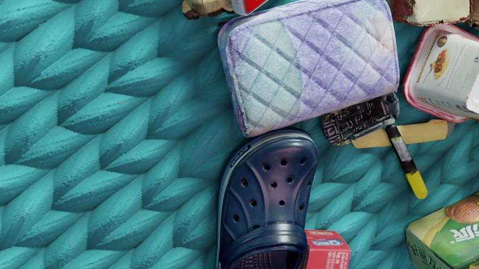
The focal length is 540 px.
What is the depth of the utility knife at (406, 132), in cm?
70.6
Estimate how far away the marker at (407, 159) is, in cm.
70.5
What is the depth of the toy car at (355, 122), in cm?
66.9
